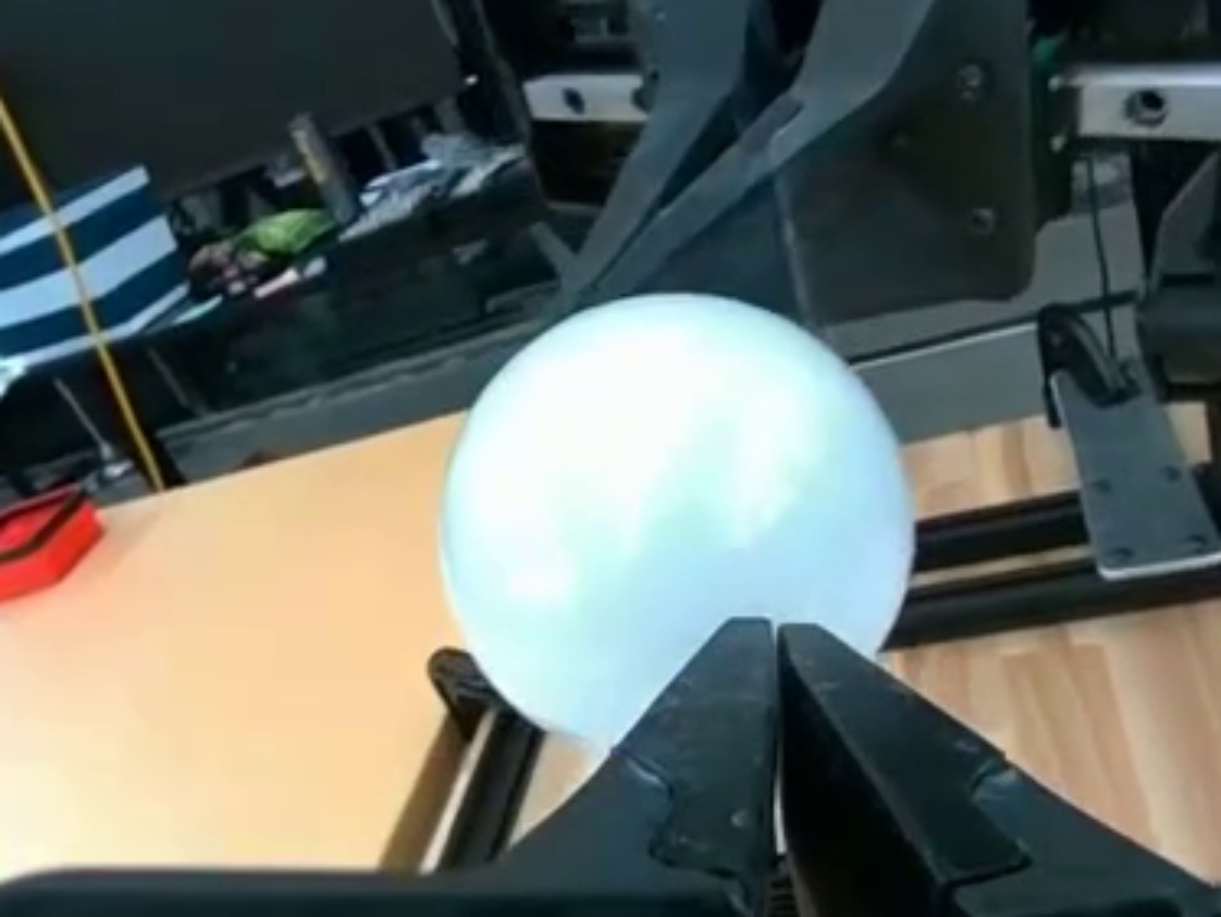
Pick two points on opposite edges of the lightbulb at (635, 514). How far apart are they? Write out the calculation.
Real size ≈ 5.8 cm
Edge pixels: (446, 580), (891, 426)
Apparent size = √((891 - 446)² + (580 - 426)²) = 471 px
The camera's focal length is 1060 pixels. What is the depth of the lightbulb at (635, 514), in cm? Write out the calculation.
Depth = focal length × real size / apparent size = 1060 × 5.8 / 471 = 13.1 cm
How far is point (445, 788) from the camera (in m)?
0.536
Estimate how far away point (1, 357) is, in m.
2.011
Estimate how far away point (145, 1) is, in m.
3.028
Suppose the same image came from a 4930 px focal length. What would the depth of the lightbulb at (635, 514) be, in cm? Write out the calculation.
Depth = focal length × real size / apparent size = 4930 × 5.8 / 471 = 60.7 cm
